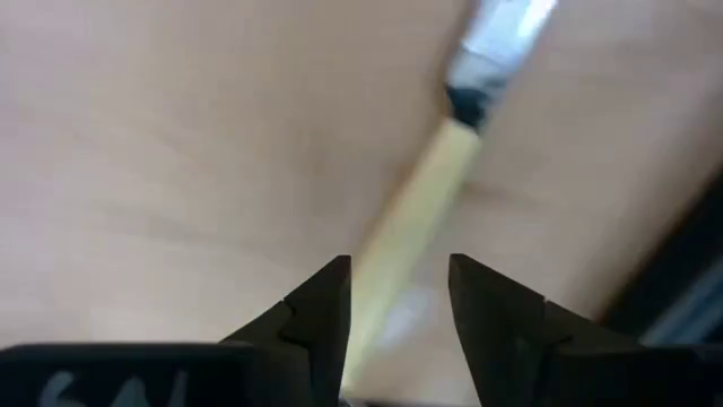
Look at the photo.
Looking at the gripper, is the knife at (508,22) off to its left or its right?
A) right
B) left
A

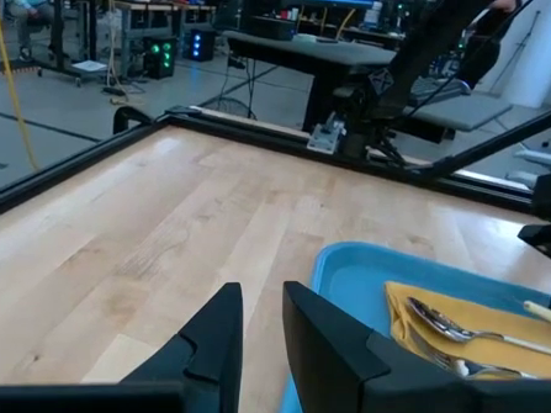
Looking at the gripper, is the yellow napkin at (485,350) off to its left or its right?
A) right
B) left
A

